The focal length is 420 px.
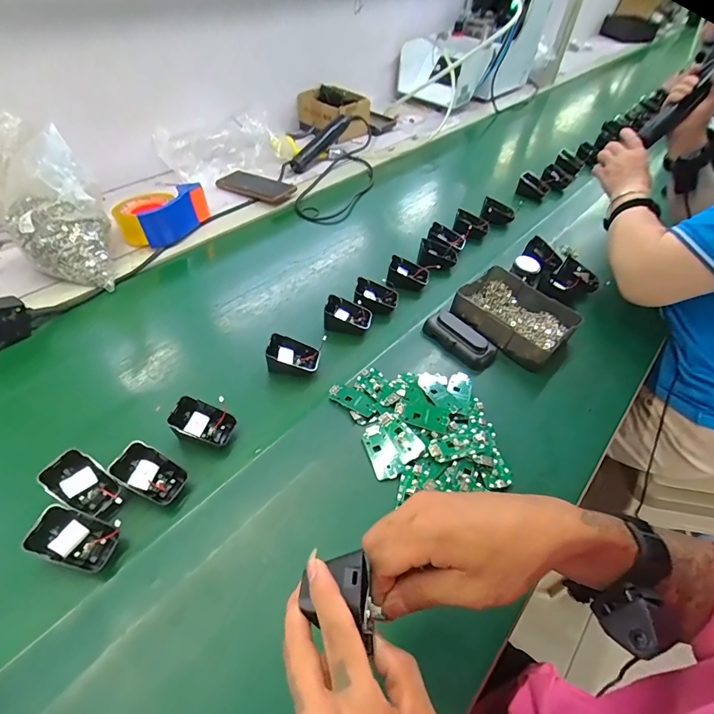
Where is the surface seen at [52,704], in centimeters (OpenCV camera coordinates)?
(-23.5, 26.9, 30.3)

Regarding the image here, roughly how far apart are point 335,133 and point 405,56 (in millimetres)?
526

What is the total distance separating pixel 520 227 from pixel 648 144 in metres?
0.253

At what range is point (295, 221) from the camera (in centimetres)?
84.4

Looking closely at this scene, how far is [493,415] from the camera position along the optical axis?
0.546 metres

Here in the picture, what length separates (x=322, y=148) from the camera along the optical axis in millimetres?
1022

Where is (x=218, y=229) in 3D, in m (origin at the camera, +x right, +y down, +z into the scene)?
(-0.275, -0.250, 0.835)

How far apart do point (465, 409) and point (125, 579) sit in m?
0.404

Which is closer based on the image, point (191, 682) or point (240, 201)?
point (191, 682)

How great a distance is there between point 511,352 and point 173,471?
0.469 m

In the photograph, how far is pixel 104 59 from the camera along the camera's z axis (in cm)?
124.7

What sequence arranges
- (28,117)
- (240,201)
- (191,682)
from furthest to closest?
(28,117)
(240,201)
(191,682)

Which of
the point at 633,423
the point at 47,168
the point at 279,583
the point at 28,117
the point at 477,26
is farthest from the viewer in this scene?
the point at 477,26

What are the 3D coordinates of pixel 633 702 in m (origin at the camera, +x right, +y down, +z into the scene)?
(0.218, 0.274, 0.324)

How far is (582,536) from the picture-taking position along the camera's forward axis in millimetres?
263

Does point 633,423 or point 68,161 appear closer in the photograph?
point 68,161

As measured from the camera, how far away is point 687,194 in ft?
2.791

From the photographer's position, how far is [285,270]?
0.715 m

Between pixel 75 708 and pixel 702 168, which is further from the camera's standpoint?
pixel 702 168

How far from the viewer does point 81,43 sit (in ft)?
4.002

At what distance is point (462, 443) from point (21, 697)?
0.452 meters

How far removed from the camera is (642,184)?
72.9 cm

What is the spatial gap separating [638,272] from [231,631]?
710 millimetres
